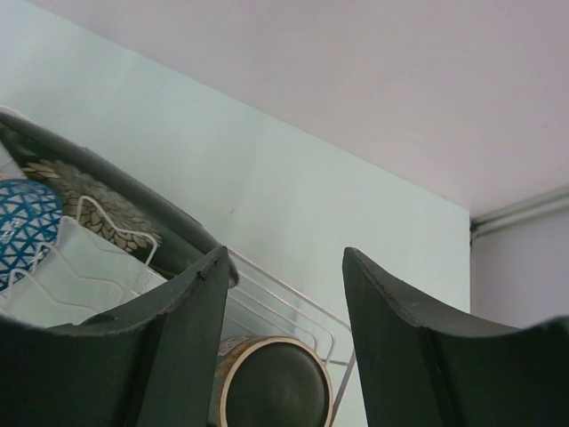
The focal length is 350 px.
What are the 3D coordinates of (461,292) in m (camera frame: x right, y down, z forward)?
(0.292, 0.136, 0.572)

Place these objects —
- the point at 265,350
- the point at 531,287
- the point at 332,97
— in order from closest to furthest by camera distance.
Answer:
the point at 265,350 → the point at 332,97 → the point at 531,287

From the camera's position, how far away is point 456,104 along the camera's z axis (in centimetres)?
42.7

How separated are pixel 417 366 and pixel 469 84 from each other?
41.8cm

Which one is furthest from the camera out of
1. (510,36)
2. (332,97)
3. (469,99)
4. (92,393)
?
(332,97)

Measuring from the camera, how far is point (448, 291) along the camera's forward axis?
56.2cm

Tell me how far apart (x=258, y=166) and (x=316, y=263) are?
0.520 feet

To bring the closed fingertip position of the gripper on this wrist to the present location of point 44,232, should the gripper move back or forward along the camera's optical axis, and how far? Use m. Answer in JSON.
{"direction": "forward", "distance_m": 0.152}

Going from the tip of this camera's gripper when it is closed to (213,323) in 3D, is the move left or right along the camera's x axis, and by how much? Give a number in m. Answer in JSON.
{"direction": "left", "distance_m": 0.024}

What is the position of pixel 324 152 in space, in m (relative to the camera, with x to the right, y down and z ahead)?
(0.062, -0.091, 0.553)

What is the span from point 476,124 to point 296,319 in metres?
0.342

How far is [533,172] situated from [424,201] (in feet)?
0.533

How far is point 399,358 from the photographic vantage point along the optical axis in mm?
77

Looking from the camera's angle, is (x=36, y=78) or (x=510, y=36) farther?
(x=36, y=78)

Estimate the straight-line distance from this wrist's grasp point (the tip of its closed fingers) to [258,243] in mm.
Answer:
314

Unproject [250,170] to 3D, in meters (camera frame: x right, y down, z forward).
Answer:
(-0.050, -0.056, 0.493)

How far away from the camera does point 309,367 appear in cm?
29.2

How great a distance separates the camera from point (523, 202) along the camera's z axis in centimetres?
57.0

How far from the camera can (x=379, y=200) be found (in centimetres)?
56.6

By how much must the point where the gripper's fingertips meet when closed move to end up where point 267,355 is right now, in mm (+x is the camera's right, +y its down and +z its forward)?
(-14, 102, 134)

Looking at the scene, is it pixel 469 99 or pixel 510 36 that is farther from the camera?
pixel 469 99

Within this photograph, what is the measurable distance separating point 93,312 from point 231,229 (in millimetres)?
178

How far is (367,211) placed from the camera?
550 millimetres

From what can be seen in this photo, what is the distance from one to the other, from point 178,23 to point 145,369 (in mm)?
446

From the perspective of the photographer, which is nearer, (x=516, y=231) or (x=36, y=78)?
(x=36, y=78)

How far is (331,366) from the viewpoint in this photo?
0.448 m

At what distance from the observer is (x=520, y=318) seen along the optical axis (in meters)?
0.529
